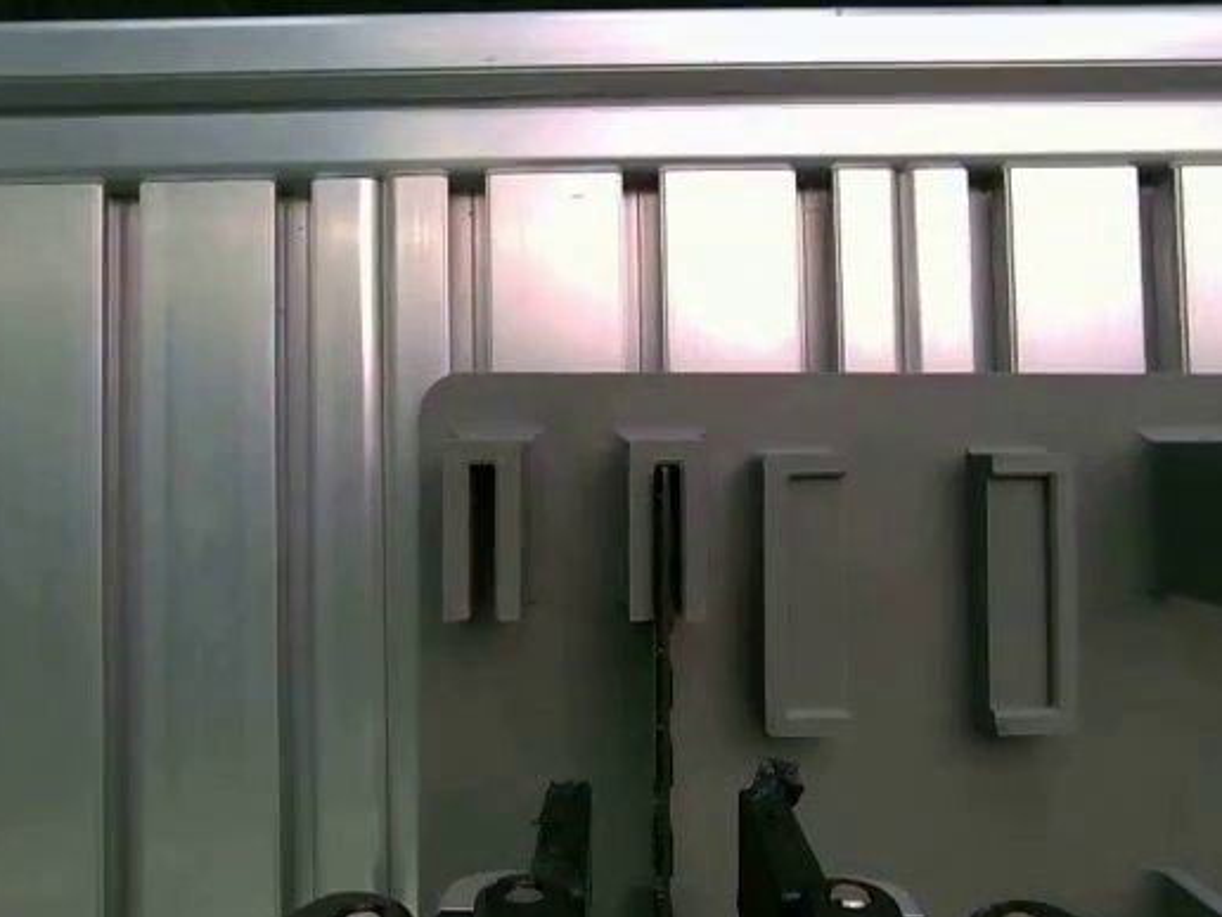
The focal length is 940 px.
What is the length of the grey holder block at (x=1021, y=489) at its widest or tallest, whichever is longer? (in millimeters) 59mm
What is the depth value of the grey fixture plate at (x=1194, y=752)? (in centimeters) 20.4cm
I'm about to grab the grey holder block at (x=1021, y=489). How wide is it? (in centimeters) 2.0cm
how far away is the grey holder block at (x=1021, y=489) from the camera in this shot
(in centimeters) 19.6cm
